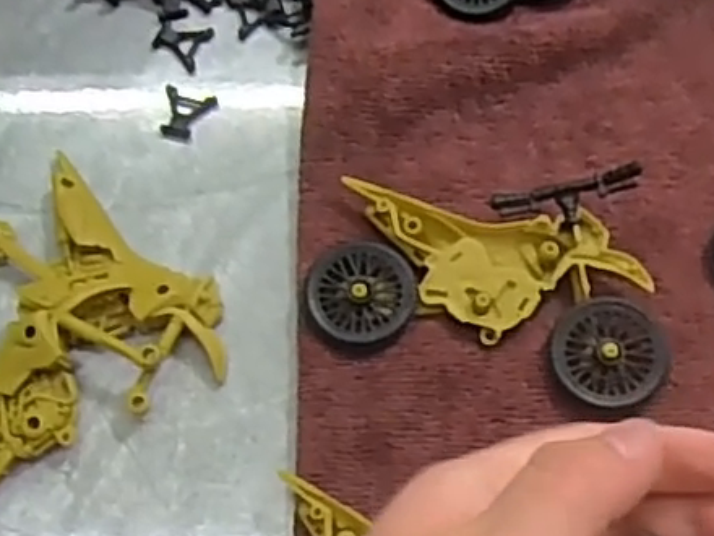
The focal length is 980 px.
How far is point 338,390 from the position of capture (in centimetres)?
32.4

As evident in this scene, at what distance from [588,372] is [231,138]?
0.517 feet

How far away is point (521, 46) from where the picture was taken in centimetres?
37.6

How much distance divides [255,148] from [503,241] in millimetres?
100

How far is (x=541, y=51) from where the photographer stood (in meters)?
0.377

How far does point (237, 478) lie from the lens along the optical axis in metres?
0.321

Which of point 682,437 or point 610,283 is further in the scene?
point 610,283

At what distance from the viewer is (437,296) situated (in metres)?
0.337

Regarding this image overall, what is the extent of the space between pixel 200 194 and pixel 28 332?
8.4 centimetres

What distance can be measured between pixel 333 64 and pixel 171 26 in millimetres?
74

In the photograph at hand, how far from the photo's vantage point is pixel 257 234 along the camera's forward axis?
359 millimetres

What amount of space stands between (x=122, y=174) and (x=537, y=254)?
156mm

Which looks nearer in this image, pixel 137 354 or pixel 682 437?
pixel 682 437

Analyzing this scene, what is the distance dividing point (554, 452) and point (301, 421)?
0.428ft

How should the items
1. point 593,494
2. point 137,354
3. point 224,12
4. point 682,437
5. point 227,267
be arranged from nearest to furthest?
point 593,494 → point 682,437 → point 137,354 → point 227,267 → point 224,12

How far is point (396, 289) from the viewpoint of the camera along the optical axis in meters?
0.337

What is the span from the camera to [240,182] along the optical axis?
1.209 ft

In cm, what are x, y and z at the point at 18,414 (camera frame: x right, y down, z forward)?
(-11.2, 4.8, 31.7)

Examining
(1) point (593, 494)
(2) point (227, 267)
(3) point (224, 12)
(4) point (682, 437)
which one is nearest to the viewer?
(1) point (593, 494)

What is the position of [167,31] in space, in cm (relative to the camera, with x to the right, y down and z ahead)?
(-7.5, -9.3, 39.6)

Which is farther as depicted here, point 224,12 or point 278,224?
point 224,12

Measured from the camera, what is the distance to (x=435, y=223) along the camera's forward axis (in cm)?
34.7

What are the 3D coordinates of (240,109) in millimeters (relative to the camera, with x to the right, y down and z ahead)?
(-45, -60, 381)
